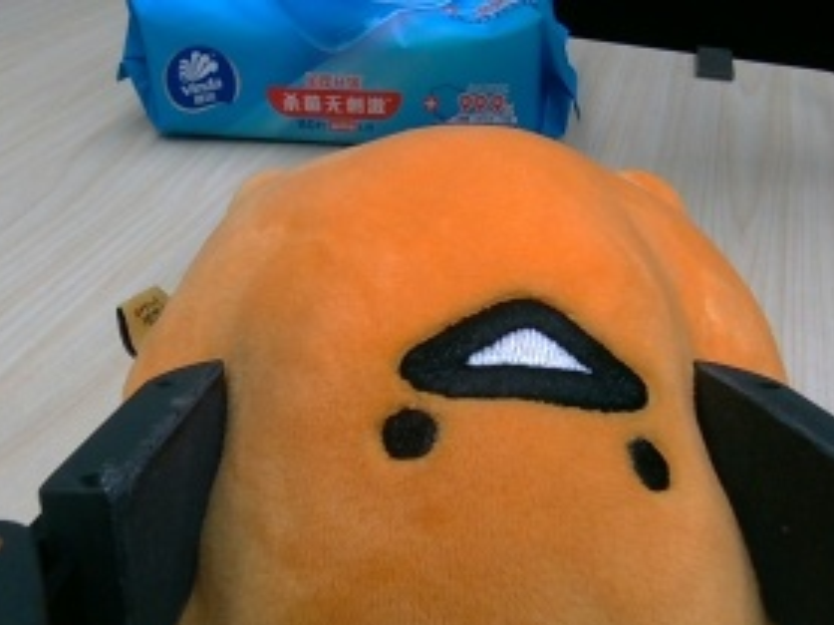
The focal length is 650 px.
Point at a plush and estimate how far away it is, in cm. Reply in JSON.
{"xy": [455, 294], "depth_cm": 8.1}
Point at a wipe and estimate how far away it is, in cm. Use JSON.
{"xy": [312, 70], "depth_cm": 28.5}
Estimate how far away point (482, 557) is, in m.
0.070
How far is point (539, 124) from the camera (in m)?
0.299
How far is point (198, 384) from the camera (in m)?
0.081
